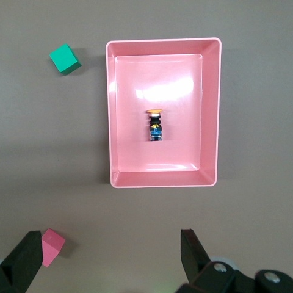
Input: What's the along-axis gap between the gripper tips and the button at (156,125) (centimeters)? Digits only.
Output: 42.3
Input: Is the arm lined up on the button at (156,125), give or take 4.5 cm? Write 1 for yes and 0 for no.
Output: 0
